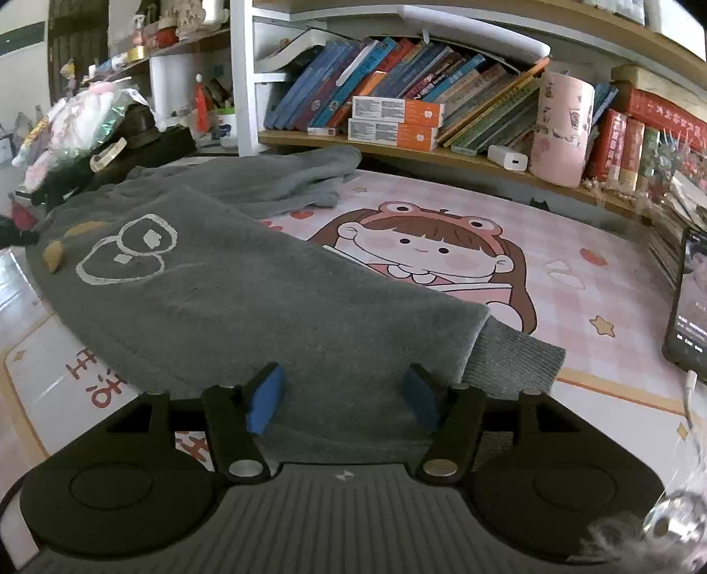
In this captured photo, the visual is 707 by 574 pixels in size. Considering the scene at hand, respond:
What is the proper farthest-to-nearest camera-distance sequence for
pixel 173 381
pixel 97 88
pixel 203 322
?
1. pixel 97 88
2. pixel 203 322
3. pixel 173 381

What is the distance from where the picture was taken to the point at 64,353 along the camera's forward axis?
0.17 m

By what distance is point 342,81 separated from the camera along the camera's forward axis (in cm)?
50.5

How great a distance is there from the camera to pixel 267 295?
7.40 inches

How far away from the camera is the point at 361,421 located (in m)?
0.13

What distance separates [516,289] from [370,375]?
0.531 feet

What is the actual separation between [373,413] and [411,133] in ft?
1.50

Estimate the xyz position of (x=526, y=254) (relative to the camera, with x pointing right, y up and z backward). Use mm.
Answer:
(179, 39, -285)

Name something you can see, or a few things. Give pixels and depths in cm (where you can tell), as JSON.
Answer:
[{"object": "pink printed cylinder", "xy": [562, 128], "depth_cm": 32.8}, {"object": "dark phone", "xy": [689, 300]}, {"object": "counter", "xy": [596, 265], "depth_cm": 27.2}, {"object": "frog hat", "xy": [446, 219], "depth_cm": 34.0}]

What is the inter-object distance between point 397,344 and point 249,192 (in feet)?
0.94

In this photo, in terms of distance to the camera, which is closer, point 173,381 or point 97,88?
point 173,381

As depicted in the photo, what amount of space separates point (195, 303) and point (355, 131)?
430 millimetres

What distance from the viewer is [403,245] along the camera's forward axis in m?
0.29

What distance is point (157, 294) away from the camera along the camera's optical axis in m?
0.19

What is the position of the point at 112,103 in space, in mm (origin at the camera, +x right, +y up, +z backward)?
(-528, 436, -522)

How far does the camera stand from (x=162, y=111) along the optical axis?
732 millimetres

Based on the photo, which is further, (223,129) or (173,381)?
(223,129)

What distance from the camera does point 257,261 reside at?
0.21 meters
